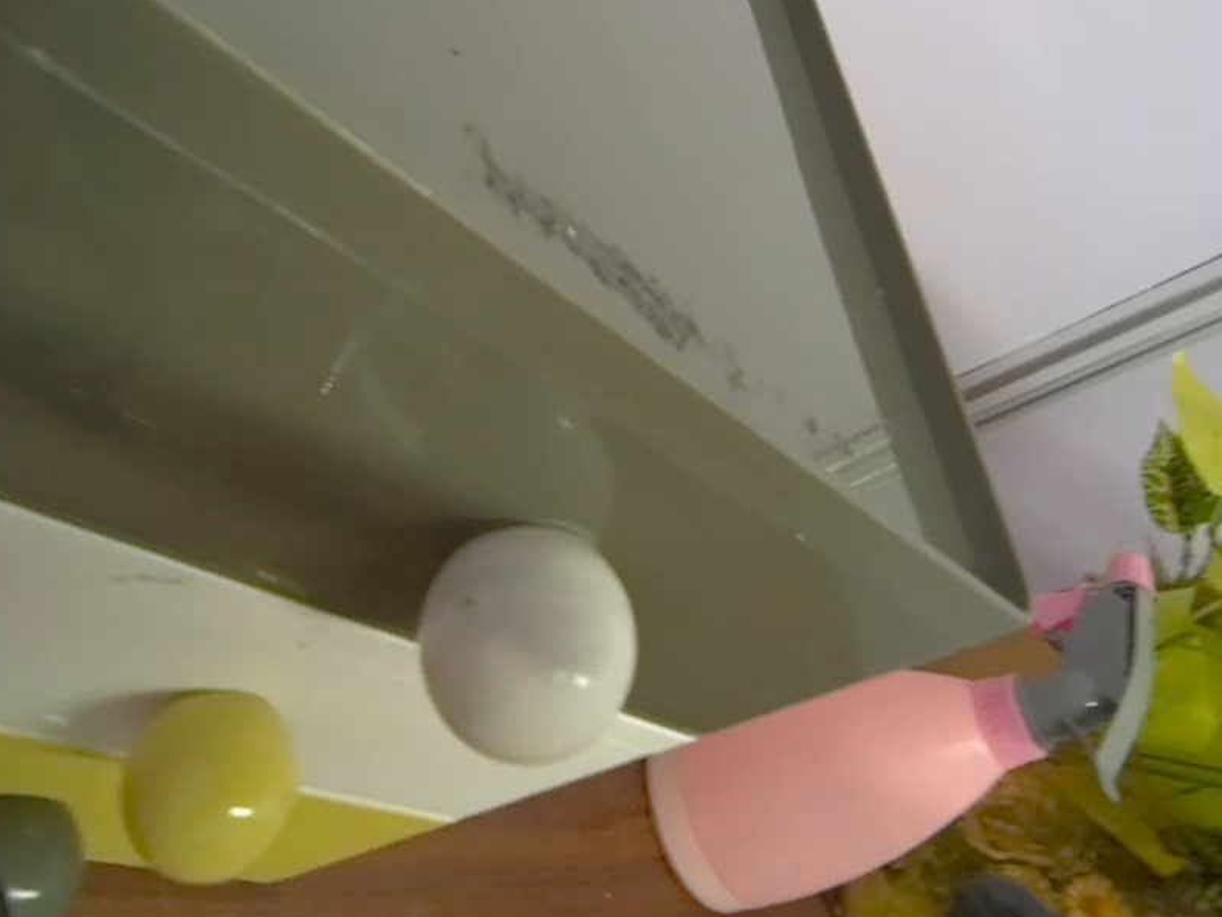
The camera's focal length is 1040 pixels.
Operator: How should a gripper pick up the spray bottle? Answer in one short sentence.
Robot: Grip it gently around the body and avoid squeezing the trigger.
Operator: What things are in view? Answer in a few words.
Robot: Drawers with round knobs, spray bottle, plant
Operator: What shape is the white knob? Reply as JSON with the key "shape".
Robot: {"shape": "round"}
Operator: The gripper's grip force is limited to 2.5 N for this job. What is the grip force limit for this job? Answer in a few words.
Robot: 2.5 N
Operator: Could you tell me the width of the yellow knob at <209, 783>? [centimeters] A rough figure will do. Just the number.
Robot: 3
